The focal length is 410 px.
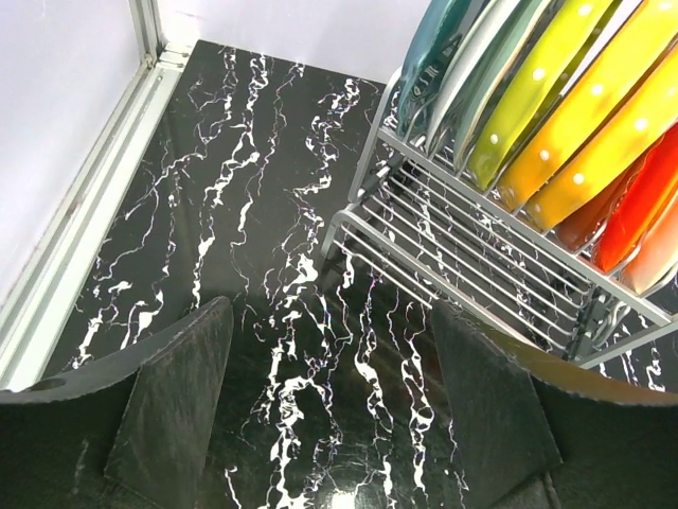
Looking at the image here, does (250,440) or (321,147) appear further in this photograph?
(321,147)

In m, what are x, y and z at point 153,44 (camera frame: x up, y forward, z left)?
(0.352, 0.670, 0.308)

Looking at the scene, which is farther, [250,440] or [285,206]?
[285,206]

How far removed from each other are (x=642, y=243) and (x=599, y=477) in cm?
31.2

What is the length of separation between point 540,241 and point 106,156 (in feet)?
1.75

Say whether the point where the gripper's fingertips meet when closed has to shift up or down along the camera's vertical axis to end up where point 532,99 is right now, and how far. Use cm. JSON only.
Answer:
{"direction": "up", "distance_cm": 12.2}

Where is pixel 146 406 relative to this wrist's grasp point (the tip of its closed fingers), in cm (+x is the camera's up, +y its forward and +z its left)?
(-1.0, -6.8, 3.7)

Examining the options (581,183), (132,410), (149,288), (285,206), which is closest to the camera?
(132,410)

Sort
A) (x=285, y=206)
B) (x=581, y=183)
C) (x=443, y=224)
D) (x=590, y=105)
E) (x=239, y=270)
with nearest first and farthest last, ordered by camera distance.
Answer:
(x=590, y=105), (x=581, y=183), (x=239, y=270), (x=285, y=206), (x=443, y=224)

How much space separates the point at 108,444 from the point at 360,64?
75.2cm

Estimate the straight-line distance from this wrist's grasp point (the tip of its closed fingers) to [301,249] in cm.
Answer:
37.8

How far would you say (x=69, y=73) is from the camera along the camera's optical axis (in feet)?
1.60

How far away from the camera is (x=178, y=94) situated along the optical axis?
2.030 ft

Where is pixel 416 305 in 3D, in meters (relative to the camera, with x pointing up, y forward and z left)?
(-0.059, 0.516, -0.095)

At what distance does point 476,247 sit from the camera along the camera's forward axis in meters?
0.59

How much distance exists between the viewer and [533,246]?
60.7 centimetres

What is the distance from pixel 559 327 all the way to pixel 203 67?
2.163 feet

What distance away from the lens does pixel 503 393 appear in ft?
0.29

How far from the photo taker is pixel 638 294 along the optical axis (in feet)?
1.06

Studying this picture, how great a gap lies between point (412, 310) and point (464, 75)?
0.991ft

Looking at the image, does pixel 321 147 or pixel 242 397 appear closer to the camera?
pixel 242 397

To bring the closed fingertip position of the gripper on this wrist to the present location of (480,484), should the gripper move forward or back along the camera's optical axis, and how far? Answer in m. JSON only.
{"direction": "back", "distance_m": 0.047}

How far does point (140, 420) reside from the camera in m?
0.08

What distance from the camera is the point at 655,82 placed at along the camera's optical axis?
242mm

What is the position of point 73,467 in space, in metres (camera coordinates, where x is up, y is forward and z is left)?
(-0.031, 0.061, 0.040)

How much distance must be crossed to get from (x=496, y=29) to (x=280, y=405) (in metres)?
0.37

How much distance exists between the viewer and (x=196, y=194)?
0.53 metres
